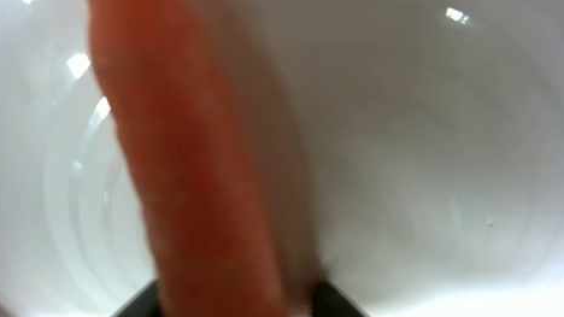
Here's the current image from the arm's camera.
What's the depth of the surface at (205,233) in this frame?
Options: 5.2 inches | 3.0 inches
3.0 inches
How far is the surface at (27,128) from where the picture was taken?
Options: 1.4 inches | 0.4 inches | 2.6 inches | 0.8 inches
2.6 inches
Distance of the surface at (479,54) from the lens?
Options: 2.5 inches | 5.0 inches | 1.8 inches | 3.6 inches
2.5 inches
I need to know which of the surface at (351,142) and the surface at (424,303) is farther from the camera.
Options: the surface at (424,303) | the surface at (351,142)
the surface at (424,303)
